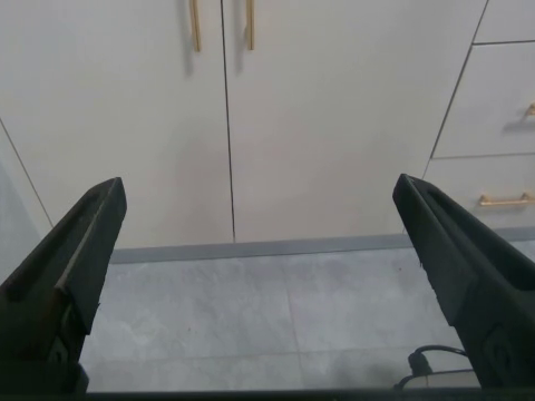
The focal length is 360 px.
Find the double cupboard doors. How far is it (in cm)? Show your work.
Pixel: (327, 123)
Edge pixels: (3, 123), (440, 123)
Apparent size = 440 - 3 = 437 px
Real size ~ 81.1 cm
Depth = focal length * real size / apparent size = 360 * 81.1 / 437 = 66.8 cm
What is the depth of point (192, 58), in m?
0.588
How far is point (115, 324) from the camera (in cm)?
85.8
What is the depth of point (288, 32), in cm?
56.8
